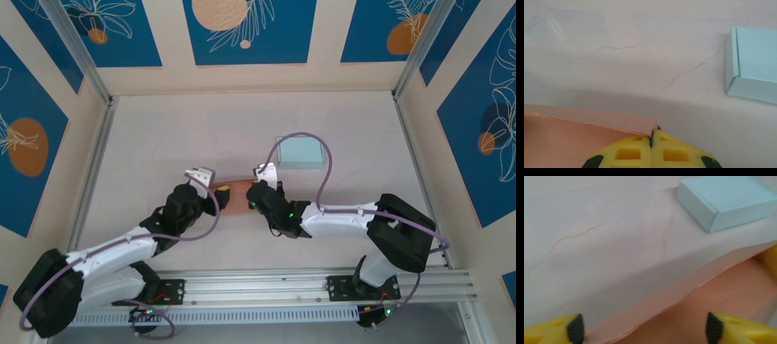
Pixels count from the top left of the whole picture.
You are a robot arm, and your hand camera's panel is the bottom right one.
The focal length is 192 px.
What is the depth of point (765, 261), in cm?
14.8
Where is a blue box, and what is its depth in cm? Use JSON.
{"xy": [728, 197], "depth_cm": 31.7}
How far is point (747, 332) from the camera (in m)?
0.069
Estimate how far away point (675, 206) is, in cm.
35.7
